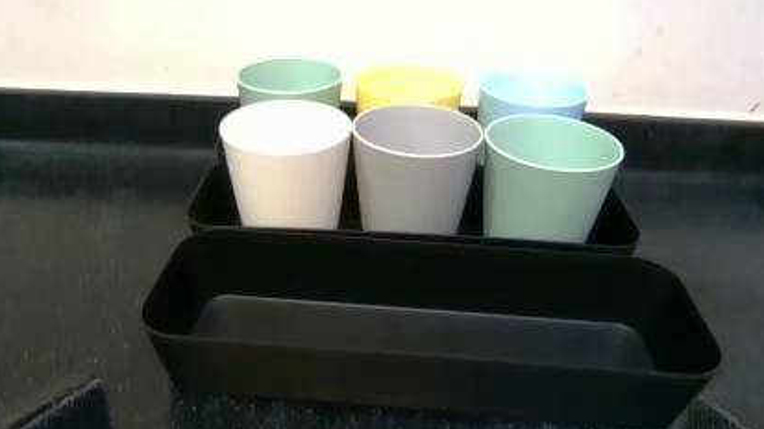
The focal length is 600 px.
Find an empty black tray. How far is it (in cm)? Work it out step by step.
Location: (422, 370)
Opposite edges: (147, 301), (719, 350)
Size in pixels = √((719 − 147)² + (350 − 301)²) = 574 px
Real size ≈ 26.3 cm
Distance from the camera = focal length × real size / size in pixels = 600 × 26.3 / 574 = 27.5 cm
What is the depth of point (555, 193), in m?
0.315
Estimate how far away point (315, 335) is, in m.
0.326
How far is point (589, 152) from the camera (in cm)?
34.7
